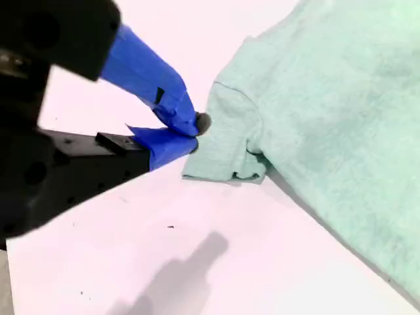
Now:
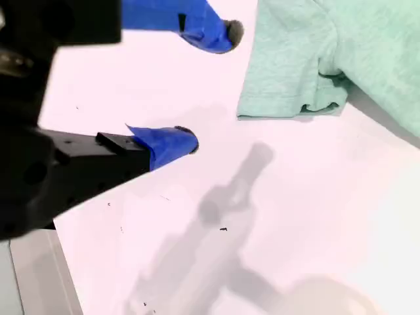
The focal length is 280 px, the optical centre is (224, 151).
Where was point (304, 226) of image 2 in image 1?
[233, 225]
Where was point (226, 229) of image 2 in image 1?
[172, 227]
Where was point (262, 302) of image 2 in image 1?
[188, 287]
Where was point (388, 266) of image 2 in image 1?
[285, 254]
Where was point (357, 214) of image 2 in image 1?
[271, 216]
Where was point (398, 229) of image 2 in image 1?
[296, 227]
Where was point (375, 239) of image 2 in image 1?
[280, 235]
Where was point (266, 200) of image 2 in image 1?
[210, 205]
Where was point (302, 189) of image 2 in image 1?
[237, 198]
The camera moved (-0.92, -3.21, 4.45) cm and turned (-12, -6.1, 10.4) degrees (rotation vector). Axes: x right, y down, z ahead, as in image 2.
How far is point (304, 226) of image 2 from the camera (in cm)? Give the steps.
Same point in image 1: (233, 225)
Lens distortion: too large to triangulate
Estimated depth: about 14.8 cm
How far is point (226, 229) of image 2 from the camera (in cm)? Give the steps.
Same point in image 1: (172, 227)
Lens distortion: too large to triangulate
Estimated depth: about 17.5 cm
